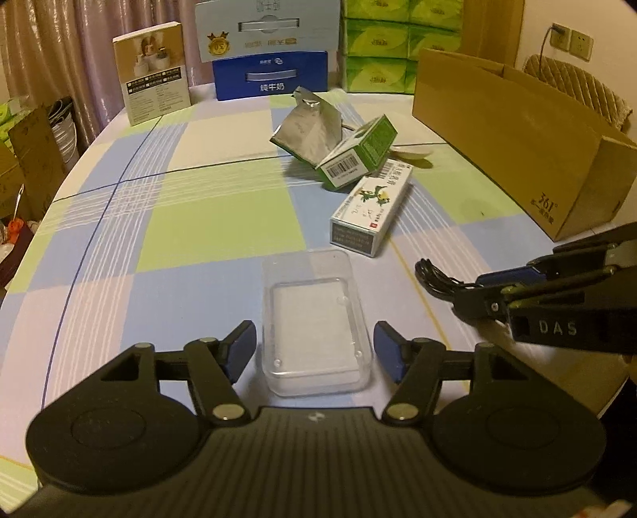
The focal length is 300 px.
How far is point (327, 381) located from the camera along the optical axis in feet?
0.505

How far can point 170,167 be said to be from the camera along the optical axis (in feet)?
1.057

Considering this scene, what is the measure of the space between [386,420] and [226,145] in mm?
375

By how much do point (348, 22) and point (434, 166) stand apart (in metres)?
0.340

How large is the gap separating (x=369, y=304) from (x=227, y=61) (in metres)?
0.508

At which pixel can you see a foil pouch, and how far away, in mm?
(307, 132), 297 mm

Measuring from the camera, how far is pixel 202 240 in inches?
9.21

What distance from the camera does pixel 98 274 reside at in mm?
203

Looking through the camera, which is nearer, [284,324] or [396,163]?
[284,324]

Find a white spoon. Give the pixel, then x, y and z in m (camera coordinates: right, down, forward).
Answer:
[414, 150], at (0.125, -0.137, 0.357)

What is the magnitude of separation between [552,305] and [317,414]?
0.387 feet

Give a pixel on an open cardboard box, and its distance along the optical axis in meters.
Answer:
(518,132), 0.247 meters

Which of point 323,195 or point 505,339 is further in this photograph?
point 323,195

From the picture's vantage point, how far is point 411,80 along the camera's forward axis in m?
0.514

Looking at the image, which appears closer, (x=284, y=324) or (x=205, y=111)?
(x=284, y=324)

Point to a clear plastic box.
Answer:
(315, 323)

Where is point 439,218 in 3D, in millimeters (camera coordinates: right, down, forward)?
(112, -34, 260)

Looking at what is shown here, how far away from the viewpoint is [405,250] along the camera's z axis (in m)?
0.230

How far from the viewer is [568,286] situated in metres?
0.104

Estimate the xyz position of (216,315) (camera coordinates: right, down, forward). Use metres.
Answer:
(-0.067, 0.039, 0.185)

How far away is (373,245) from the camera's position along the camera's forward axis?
0.216 m

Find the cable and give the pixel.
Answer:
(430, 275)

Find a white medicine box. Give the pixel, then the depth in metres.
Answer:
(370,211), 0.224 metres
